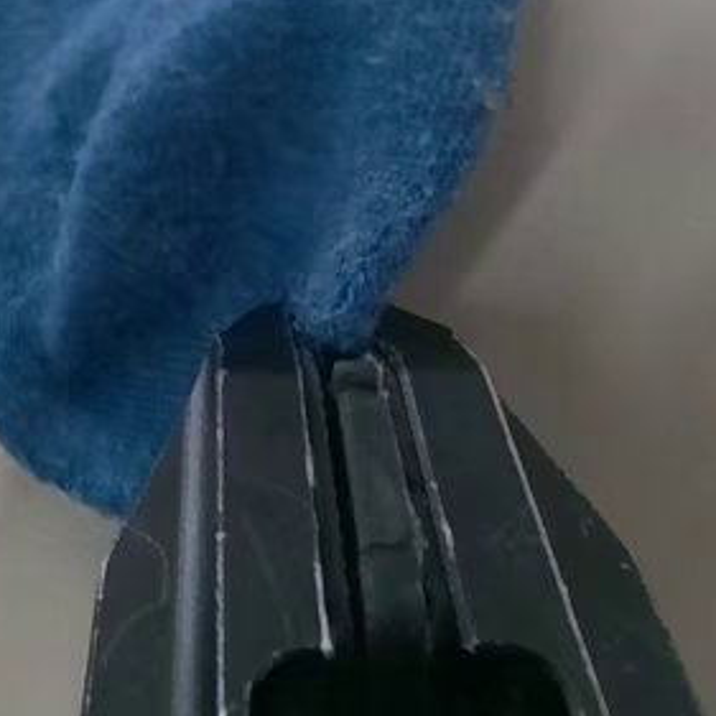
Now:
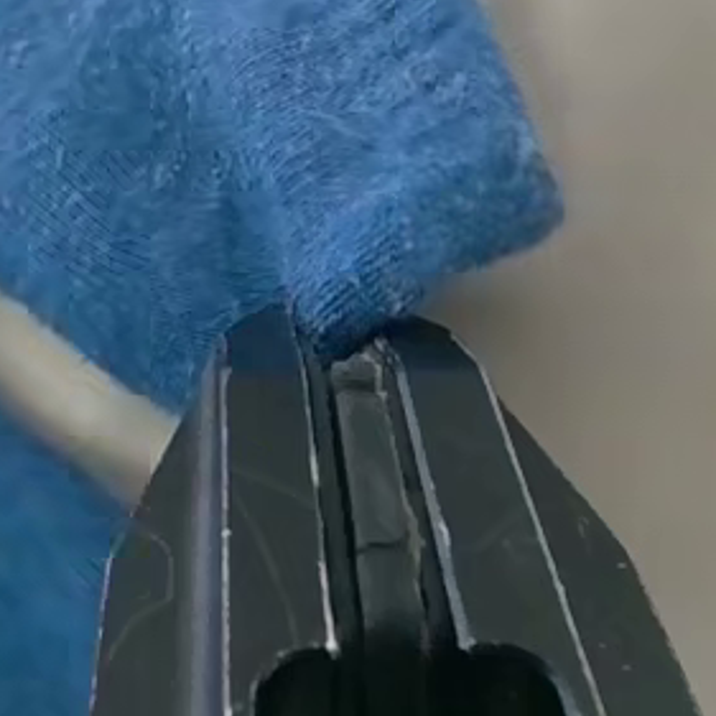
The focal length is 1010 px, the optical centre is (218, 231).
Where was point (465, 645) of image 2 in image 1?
on the gripper
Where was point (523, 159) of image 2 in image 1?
moved
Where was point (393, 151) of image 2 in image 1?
moved
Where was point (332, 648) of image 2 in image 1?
on the gripper
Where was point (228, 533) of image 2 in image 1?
on the gripper
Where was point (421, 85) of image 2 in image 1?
moved
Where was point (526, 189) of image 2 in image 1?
moved
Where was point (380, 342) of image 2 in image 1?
on the gripper
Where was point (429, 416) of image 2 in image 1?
on the gripper
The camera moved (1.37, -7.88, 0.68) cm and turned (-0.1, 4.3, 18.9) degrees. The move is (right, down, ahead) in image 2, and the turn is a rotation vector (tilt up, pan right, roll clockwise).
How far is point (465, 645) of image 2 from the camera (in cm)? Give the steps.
Same point in image 1: it moves with the camera, so can't triangulate
Depth ≈ 5.7 cm
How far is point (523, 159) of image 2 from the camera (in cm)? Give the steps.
Same point in image 1: it moved, so can't triangulate
Depth ≈ 8.8 cm
